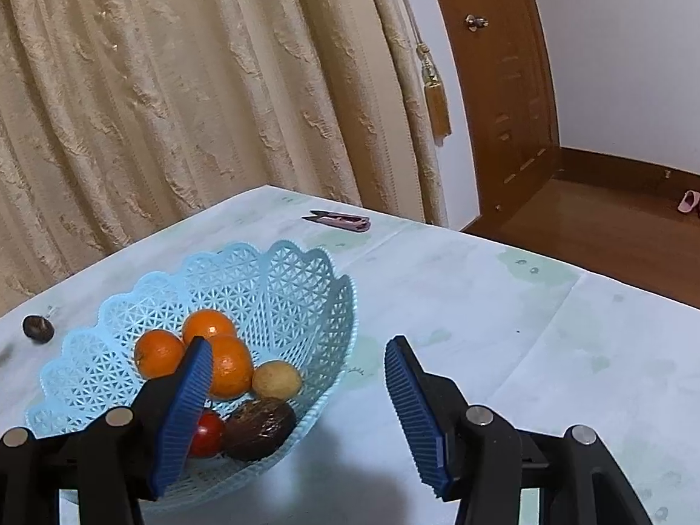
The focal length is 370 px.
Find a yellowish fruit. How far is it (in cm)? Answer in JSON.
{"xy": [277, 379], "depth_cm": 19.2}
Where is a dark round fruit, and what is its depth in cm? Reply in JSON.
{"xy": [39, 328], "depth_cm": 35.6}
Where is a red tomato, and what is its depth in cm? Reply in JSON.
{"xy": [207, 442], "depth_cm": 16.6}
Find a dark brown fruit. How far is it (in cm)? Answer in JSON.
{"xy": [257, 426], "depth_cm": 15.8}
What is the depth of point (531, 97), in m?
1.52
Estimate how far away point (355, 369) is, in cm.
21.1
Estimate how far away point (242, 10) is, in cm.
67.0
